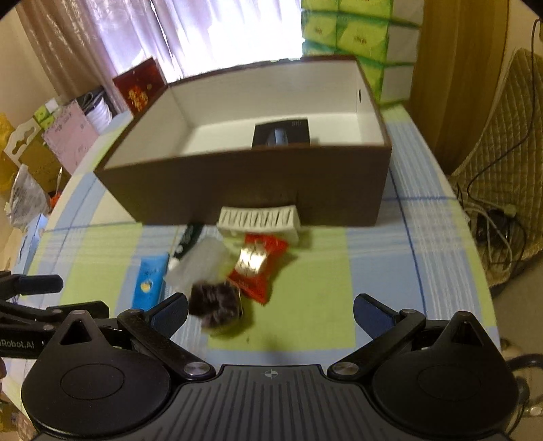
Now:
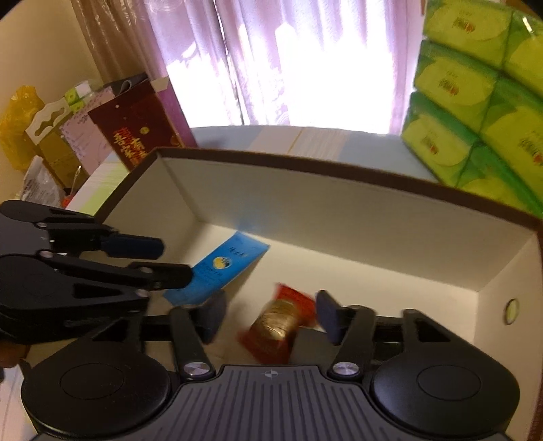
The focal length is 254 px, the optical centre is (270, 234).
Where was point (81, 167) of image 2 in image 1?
[63, 168]
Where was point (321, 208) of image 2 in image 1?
[255, 85]
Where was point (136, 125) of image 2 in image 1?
[144, 84]
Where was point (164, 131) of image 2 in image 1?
[160, 87]
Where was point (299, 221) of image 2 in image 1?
[247, 99]
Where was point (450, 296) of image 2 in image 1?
[338, 116]
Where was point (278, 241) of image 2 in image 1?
[238, 119]
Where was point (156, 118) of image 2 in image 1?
[155, 79]
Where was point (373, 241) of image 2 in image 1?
[284, 96]
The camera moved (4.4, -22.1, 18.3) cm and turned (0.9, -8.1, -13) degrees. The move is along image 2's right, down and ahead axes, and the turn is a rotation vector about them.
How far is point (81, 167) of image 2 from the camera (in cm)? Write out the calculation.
Match in image 1: (63, 168)
Lens distortion: too large to triangulate
Depth ≈ 85.5 cm
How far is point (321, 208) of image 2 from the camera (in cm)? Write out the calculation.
Match in image 1: (255, 85)
Lens distortion: too large to triangulate
Depth ≈ 19.5 cm
